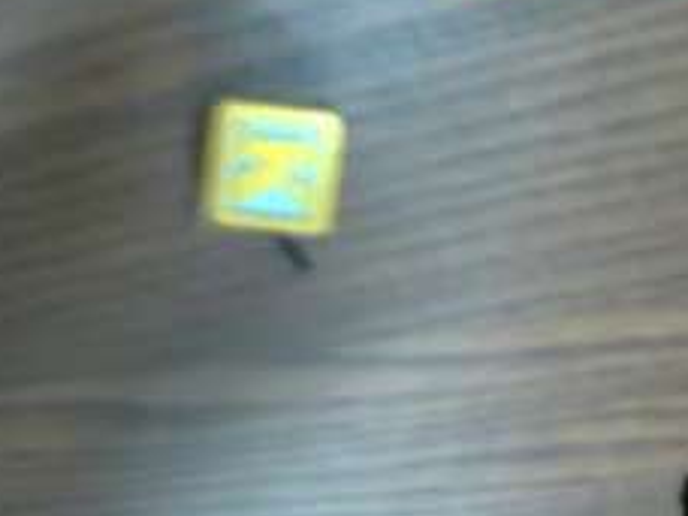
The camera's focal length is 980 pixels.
distance from camera to pixel (158, 82) in centimetres? Roughly is fine. Number only.
25

Calculate the distance from pixel (309, 414) to pixel (158, 82). (in centimetres) Roughly is fine. Number only.
10

Checking: how far is pixel (267, 182) from my camera right now in centimetres? Roughly is fine. Number only.
23

